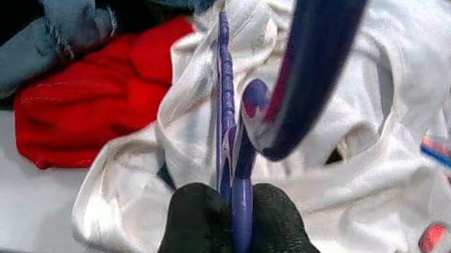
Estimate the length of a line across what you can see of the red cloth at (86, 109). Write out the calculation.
True size ≈ 11.8 cm
Edges: (17, 147), (169, 65)
Size in pixels = √((169 - 17)² + (147 - 65)²) = 173 px
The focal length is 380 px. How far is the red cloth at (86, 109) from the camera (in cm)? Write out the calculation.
Distance = focal length · true size / size in pixels = 380 · 11.8 / 173 = 25.9 cm
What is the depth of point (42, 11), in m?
0.278
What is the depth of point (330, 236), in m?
0.241
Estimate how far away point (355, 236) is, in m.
0.242
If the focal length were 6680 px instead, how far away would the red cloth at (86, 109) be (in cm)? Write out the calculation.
Distance = focal length · true size / size in pixels = 6680 · 11.8 / 173 = 455.6 cm
